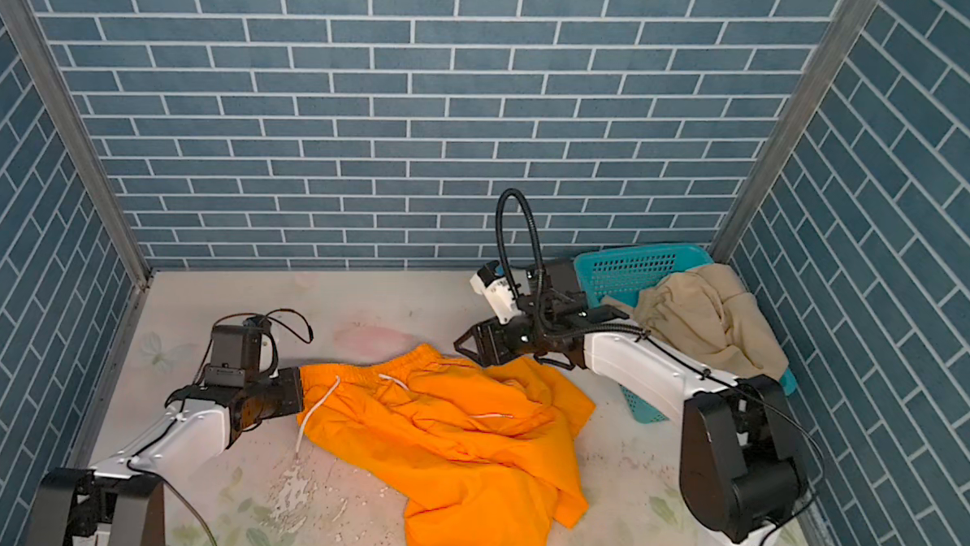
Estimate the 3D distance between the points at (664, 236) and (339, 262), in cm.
67.5
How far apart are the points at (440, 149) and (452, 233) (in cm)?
19.3
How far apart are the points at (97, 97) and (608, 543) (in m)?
1.08
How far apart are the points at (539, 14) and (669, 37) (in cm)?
21.0
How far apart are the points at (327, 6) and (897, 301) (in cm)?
89.3
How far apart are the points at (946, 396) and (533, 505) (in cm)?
52.4
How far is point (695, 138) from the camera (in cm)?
104.7
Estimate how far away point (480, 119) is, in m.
1.02
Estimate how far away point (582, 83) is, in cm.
97.1
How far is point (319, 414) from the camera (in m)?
0.93
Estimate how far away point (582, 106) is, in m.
1.00
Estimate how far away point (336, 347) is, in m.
1.13
